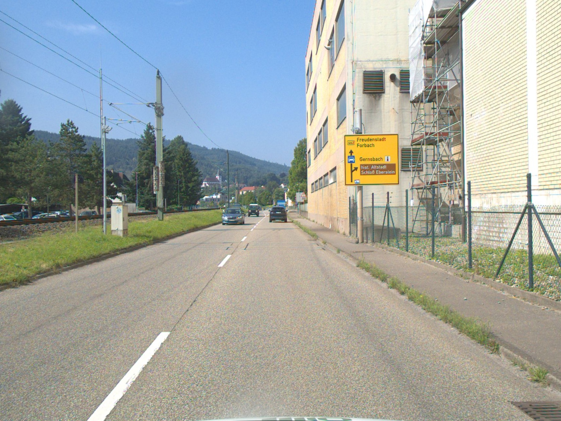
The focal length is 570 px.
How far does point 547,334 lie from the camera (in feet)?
22.2

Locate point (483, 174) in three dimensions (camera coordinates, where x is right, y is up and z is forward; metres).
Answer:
(5.92, 1.00, 16.55)

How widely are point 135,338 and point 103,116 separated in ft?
58.7

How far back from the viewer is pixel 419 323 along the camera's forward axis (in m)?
7.97

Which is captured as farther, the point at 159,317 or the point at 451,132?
the point at 451,132

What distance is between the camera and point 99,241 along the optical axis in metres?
20.4

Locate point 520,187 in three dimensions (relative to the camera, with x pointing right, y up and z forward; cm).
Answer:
(594, 53, 1405)

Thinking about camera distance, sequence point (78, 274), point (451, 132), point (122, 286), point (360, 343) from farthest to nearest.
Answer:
point (451, 132) > point (78, 274) > point (122, 286) > point (360, 343)

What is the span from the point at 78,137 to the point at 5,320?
66.2m

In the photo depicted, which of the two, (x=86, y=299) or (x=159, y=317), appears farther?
(x=86, y=299)

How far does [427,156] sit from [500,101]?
13.1 metres

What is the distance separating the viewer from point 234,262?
1654 cm

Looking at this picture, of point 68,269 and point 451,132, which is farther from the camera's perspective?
point 451,132

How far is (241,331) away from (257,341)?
597 mm

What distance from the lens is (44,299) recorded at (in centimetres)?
985

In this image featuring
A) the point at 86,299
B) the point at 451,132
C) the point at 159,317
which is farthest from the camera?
the point at 451,132

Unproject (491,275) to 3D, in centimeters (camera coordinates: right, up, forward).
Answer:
(404, -118, 1087)

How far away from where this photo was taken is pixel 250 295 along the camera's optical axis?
409 inches

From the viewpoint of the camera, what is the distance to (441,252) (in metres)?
15.1

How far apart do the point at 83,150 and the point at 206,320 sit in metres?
67.6

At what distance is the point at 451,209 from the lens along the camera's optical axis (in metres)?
25.1

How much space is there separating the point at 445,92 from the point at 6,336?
1960 cm

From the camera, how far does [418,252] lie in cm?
1632
